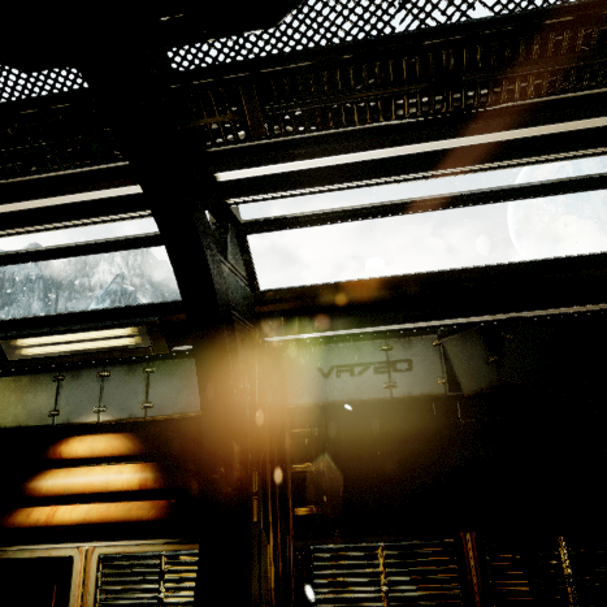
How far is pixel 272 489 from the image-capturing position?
3708mm

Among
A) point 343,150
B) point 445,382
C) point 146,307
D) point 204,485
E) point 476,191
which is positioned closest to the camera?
point 343,150

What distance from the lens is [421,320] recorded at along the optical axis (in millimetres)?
4067

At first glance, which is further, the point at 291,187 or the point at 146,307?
the point at 146,307

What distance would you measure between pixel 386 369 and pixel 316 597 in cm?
210

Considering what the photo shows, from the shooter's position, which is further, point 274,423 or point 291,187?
point 274,423

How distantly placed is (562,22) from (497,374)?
2775mm

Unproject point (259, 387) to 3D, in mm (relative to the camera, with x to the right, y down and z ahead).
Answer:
(-398, 788, 3881)

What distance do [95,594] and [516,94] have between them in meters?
5.43

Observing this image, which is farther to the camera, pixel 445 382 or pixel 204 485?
pixel 445 382

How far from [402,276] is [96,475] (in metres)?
3.73

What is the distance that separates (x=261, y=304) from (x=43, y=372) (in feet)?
8.77

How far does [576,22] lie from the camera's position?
2273 millimetres

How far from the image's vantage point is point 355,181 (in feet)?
10.5

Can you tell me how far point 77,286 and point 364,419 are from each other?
51.4 m

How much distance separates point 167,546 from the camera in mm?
4008

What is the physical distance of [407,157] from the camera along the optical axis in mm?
2959

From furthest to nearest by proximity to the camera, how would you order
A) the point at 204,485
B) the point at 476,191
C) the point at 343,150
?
the point at 476,191 > the point at 204,485 > the point at 343,150

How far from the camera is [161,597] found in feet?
12.8

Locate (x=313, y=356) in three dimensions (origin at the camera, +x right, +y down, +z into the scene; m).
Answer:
(0.12, 0.55, 4.26)

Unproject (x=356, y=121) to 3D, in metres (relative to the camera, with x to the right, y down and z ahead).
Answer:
(0.36, -1.19, 2.72)

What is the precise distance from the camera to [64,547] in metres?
4.21

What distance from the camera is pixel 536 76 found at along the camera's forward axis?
248 cm
